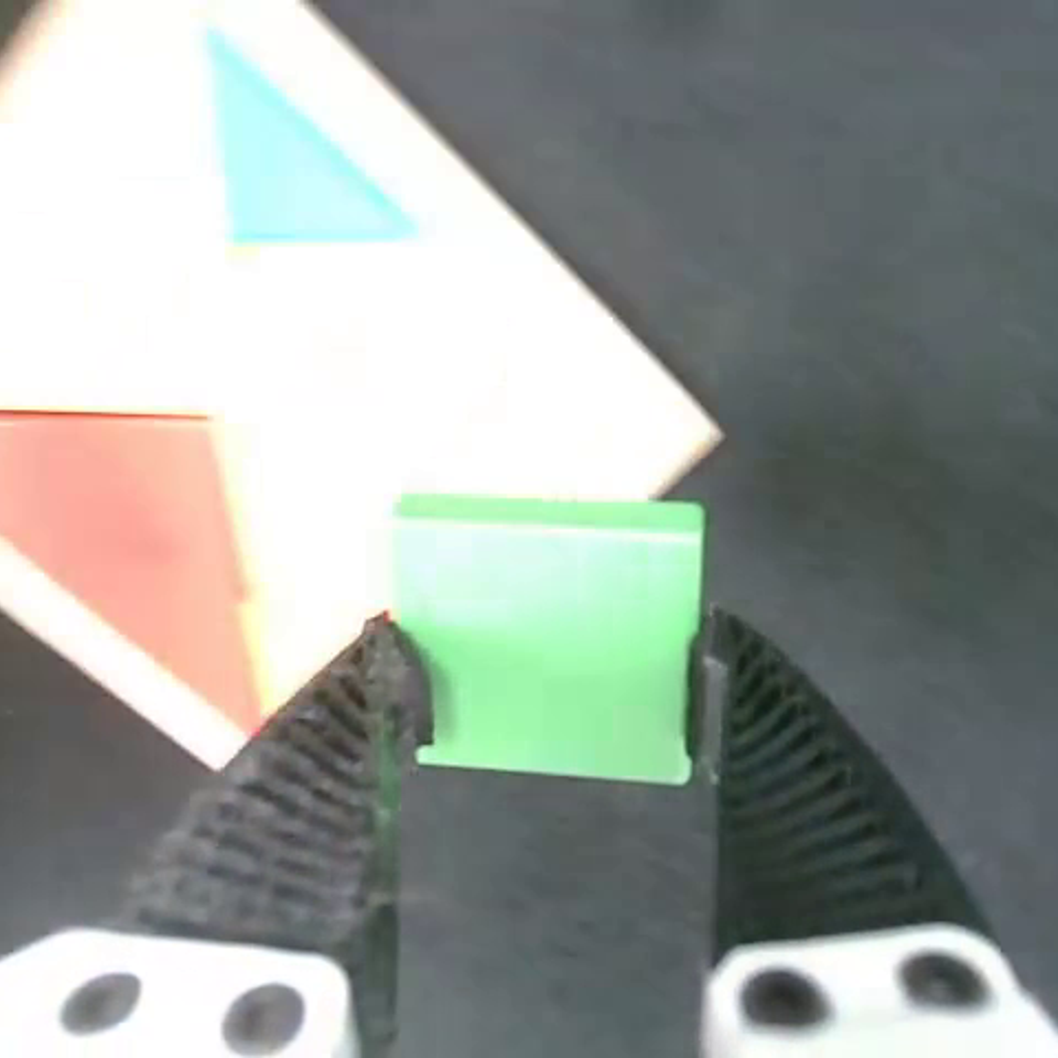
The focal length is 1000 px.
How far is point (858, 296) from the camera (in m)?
0.186
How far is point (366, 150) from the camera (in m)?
0.174
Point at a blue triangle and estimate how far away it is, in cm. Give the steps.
Position in the image: (296, 188)
Edges: (229, 215), (314, 128)
Size in pixels = sqrt((314 - 229)**2 + (215 - 128)**2) = 122 px
Physical size ~ 2.1 cm
Distance = focal length * physical size / size in pixels = 1000 * 2.1 / 122 = 17.2 cm
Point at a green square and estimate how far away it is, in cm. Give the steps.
Position in the image: (552, 616)
Edges: (410, 635), (689, 643)
Size in pixels = sqrt((689 - 410)**2 + (643 - 635)**2) = 279 px
Physical size ~ 3.6 cm
Distance = focal length * physical size / size in pixels = 1000 * 3.6 / 279 = 12.9 cm
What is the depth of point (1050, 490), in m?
0.199
